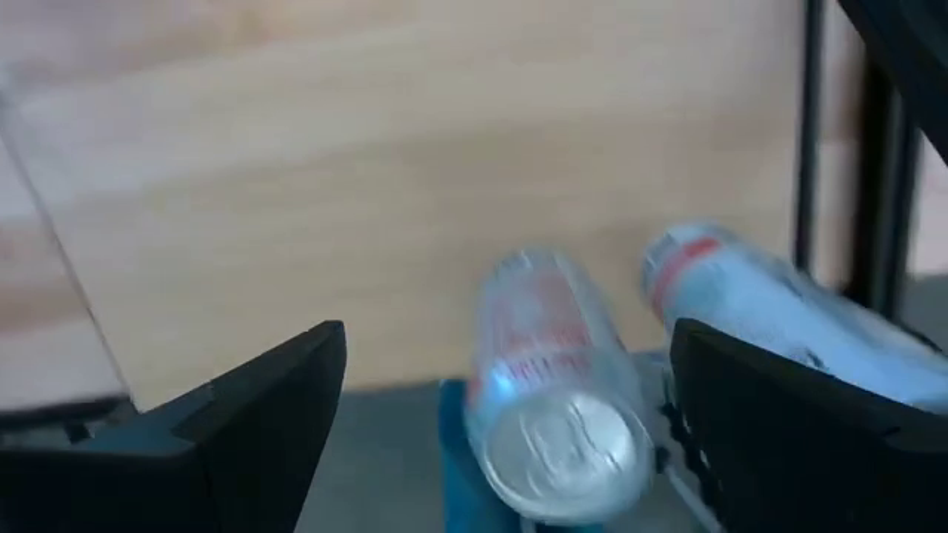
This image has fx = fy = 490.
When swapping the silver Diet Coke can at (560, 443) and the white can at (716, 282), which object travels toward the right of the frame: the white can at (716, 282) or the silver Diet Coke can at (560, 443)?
the silver Diet Coke can

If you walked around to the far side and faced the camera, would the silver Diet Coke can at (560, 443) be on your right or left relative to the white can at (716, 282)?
right

